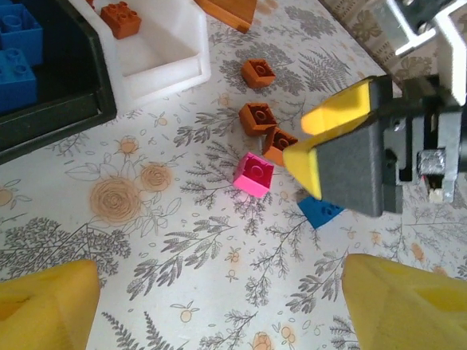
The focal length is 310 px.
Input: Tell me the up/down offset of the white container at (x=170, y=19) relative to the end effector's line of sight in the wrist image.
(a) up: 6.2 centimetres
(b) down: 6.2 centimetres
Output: a
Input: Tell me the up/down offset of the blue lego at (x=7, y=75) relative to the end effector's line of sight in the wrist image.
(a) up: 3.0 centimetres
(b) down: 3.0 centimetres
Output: a
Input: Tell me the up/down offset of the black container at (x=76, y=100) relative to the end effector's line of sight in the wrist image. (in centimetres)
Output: up: 1.0 centimetres
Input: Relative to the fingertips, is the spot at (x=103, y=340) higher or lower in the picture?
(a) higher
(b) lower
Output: b
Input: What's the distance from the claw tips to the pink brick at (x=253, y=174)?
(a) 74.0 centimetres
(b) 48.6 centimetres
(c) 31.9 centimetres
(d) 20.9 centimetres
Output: d
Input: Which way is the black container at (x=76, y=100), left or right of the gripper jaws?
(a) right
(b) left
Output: b
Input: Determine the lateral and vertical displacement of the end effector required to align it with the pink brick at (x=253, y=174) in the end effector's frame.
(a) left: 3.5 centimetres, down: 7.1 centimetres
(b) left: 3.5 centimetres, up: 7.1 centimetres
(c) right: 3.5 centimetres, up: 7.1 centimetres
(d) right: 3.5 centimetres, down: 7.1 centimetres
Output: d
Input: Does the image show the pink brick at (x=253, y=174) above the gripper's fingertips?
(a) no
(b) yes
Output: b
